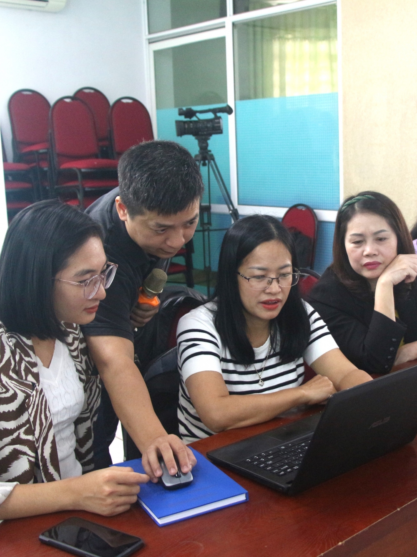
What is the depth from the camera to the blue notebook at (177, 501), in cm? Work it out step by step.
Edges: (115, 464), (247, 499)
Actual size parallel to the image plane ≈ 23.0 cm
Size in the image = √((247 - 115)² + (499 - 464)²) = 137 px
Focal length ≈ 660 px
Depth = focal length × actual size / size in the image = 660 × 23.0 / 137 = 110.8 cm
